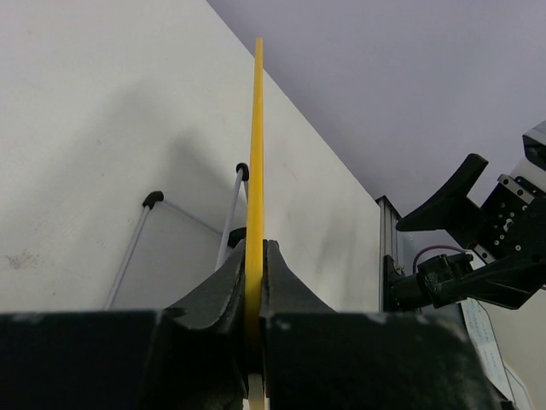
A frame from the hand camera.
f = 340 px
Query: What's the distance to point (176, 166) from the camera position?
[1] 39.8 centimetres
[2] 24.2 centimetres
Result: [1] 39.8 centimetres
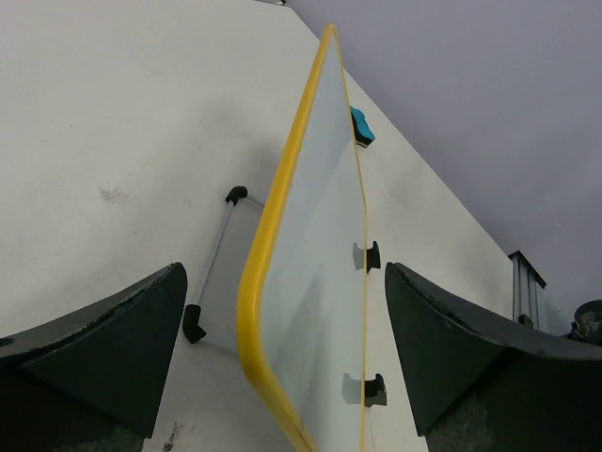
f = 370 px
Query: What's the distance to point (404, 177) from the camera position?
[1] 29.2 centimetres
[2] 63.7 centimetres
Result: [2] 63.7 centimetres
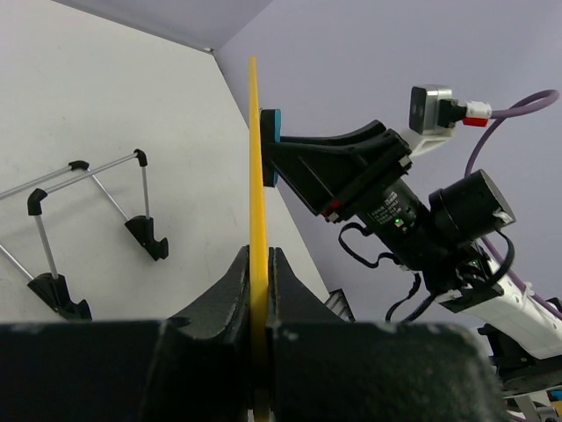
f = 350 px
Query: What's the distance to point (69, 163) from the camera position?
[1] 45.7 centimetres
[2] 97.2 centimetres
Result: [1] 45.7 centimetres
